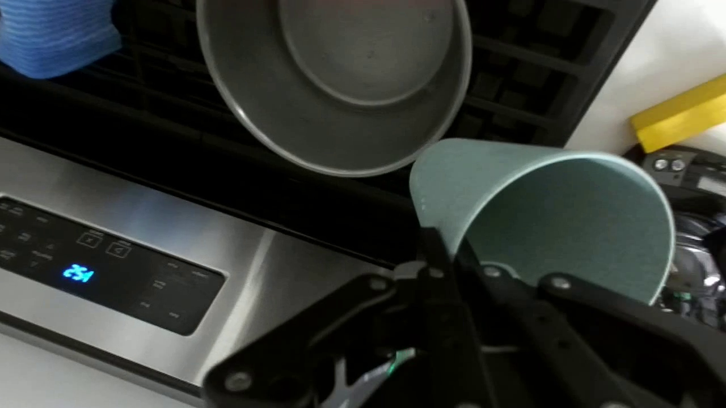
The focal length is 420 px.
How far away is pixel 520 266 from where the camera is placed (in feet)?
0.720

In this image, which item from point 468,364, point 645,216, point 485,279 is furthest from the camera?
point 645,216

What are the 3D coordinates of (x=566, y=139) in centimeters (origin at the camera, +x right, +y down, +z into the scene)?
(19.9, -6.7, 41.2)

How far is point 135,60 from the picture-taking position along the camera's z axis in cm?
46.2

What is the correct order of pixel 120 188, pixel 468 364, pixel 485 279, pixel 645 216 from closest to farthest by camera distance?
pixel 468 364 < pixel 485 279 < pixel 645 216 < pixel 120 188

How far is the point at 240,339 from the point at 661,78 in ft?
1.426

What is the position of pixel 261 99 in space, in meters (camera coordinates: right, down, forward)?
(-0.088, -0.091, 0.351)

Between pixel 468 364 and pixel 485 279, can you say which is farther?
pixel 485 279

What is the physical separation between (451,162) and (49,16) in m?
0.376

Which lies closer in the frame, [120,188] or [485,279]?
[485,279]

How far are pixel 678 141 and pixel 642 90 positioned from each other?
5.9 centimetres

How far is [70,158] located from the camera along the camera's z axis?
19.83 inches

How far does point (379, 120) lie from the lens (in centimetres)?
38.8

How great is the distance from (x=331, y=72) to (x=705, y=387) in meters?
0.362

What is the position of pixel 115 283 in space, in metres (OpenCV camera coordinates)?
(-0.231, 0.070, 0.384)

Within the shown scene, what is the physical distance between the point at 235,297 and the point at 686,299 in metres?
0.420

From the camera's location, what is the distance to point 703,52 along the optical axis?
339mm

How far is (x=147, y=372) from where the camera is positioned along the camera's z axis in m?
0.347

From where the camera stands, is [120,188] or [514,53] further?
[120,188]

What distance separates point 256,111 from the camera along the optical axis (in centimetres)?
34.0

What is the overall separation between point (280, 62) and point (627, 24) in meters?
0.281

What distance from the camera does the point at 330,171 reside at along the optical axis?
1.143 ft

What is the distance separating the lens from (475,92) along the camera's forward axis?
0.419 meters
